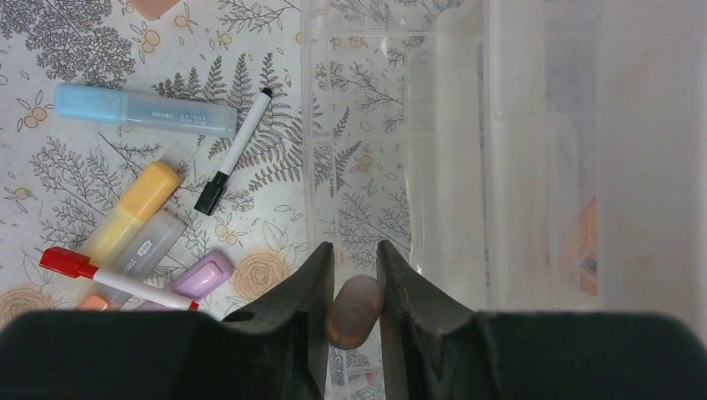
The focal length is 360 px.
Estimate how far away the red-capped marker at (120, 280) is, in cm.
23.2
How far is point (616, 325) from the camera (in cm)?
3.2
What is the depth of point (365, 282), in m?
0.121
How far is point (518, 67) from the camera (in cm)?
15.1
